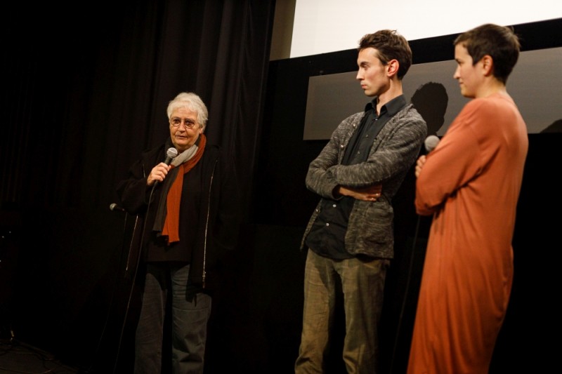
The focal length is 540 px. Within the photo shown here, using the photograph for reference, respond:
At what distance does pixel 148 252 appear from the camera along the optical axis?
272 centimetres

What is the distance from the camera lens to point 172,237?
8.85 feet

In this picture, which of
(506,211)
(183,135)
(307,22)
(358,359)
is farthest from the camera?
(307,22)

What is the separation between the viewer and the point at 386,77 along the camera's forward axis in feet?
8.01

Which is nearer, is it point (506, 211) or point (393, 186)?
point (506, 211)

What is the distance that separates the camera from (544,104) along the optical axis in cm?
244

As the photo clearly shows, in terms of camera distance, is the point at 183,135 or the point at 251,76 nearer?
the point at 183,135

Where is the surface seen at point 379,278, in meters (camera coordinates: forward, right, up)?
(2.29, 0.42, -0.39)

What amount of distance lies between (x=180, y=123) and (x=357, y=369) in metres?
1.50

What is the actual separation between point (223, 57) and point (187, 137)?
3.03 feet

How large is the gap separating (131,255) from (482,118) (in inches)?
71.9

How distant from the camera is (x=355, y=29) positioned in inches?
124

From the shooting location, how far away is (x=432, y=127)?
2732 millimetres

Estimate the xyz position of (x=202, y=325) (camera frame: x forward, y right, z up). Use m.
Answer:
(2.79, -0.40, -0.71)

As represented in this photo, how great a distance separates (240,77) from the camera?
11.4 ft

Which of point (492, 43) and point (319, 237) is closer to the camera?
point (492, 43)

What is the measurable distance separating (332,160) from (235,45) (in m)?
1.40

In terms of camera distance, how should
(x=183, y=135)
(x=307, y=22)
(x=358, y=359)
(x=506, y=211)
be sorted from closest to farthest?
(x=506, y=211), (x=358, y=359), (x=183, y=135), (x=307, y=22)

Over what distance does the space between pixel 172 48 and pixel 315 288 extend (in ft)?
7.40

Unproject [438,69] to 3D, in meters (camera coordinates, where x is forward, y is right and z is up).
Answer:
(2.75, 0.79, 0.59)

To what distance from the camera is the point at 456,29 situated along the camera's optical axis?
2768 millimetres

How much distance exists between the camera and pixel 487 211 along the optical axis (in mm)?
1834

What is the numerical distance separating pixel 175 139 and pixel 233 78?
0.85m
